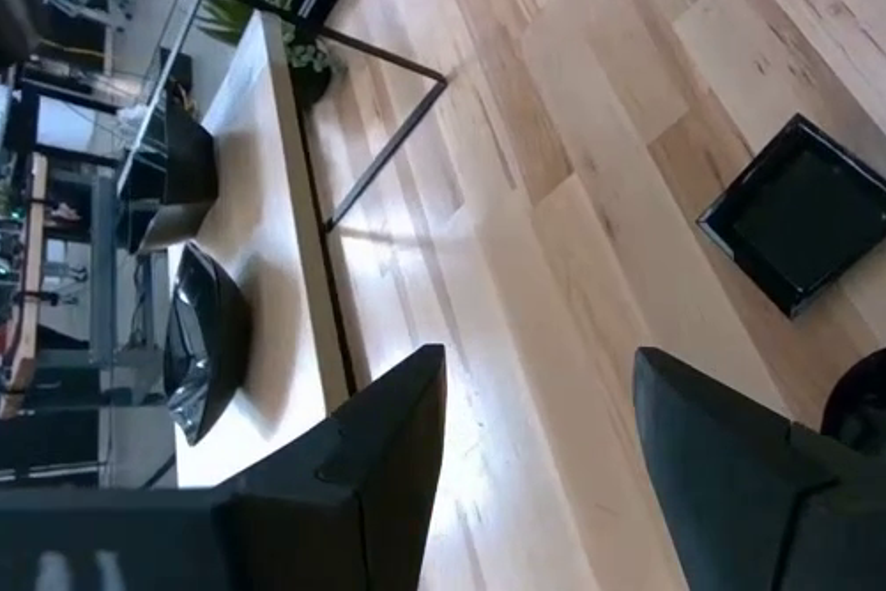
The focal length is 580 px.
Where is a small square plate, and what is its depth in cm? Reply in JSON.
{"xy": [805, 211], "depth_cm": 24.9}
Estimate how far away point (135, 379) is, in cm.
329.1
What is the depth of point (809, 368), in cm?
24.9
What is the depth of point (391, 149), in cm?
51.7
